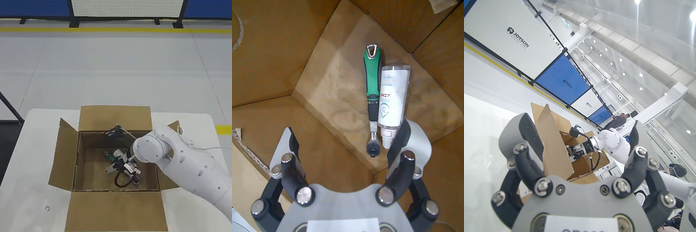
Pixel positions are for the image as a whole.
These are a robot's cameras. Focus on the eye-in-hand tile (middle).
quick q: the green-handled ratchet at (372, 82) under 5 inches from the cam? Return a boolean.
false
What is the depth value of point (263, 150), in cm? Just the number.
16.0
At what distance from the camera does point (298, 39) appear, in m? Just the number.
0.173
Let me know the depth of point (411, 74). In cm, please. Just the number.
17.3
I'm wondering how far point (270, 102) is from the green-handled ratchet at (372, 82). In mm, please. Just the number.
206
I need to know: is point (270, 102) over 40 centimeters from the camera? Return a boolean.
false
